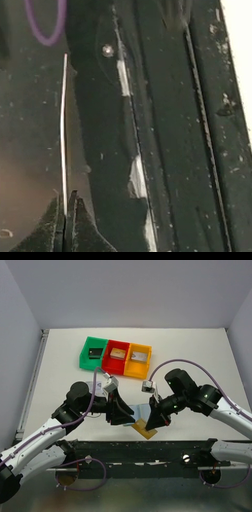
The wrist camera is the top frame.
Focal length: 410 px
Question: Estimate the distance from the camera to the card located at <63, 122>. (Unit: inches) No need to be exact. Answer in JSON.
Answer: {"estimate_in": 17}

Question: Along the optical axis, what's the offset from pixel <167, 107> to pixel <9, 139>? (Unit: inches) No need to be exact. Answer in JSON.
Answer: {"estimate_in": 4}

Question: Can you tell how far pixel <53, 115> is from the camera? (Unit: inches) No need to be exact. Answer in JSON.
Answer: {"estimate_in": 17}

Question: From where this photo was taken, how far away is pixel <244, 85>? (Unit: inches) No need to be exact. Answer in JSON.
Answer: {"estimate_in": 13}

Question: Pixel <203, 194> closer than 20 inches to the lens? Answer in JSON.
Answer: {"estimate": true}

